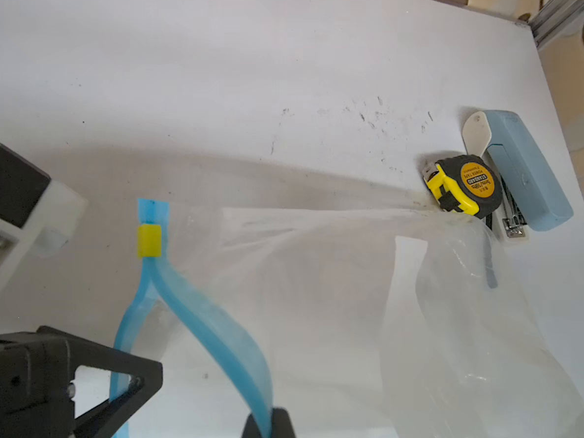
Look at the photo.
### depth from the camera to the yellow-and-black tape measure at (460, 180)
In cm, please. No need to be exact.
35cm

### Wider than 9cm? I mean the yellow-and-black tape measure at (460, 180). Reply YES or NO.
NO

